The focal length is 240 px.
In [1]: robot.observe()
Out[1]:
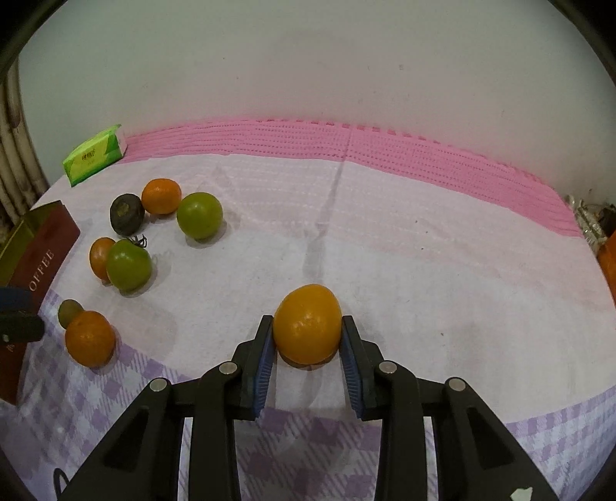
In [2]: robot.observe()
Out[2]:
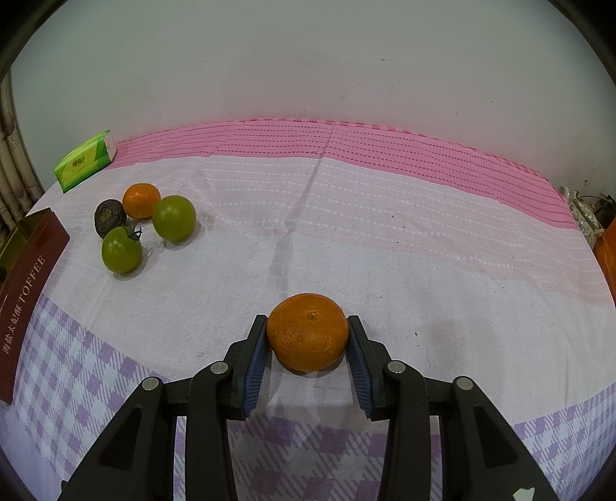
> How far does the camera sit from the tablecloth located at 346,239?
approx. 16.9 cm
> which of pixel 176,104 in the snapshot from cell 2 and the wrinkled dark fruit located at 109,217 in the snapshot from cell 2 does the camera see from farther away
pixel 176,104 in the snapshot from cell 2
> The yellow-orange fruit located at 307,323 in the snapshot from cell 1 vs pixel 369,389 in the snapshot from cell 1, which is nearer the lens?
pixel 369,389 in the snapshot from cell 1
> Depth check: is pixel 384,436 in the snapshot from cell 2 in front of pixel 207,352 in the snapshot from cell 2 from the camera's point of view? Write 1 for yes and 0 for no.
1
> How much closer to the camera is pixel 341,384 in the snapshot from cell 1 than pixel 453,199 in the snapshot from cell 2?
10.1 cm
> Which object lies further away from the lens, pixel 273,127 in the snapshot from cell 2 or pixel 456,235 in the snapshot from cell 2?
pixel 273,127 in the snapshot from cell 2
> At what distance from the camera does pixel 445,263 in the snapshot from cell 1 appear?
approx. 15.8 cm
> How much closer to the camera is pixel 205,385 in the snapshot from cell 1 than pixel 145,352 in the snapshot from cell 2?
4.6 cm
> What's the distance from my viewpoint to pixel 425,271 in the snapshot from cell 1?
approx. 15.3 cm
